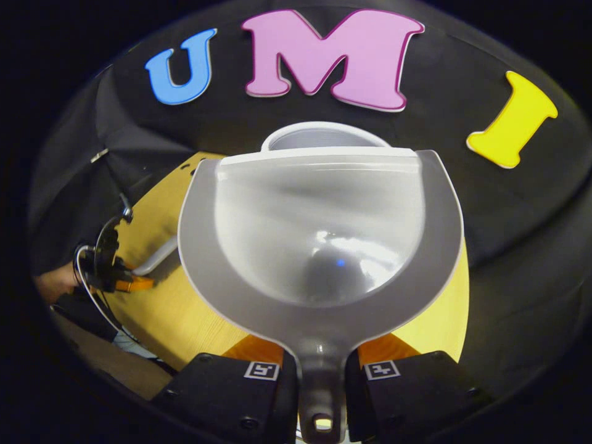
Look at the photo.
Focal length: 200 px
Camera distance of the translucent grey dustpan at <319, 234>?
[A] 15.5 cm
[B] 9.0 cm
[A] 15.5 cm
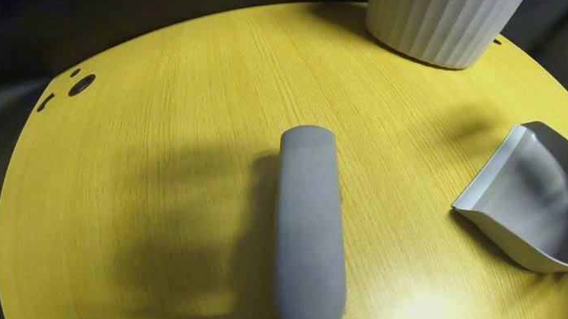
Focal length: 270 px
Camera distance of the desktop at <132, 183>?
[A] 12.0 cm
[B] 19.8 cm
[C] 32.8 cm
[B] 19.8 cm
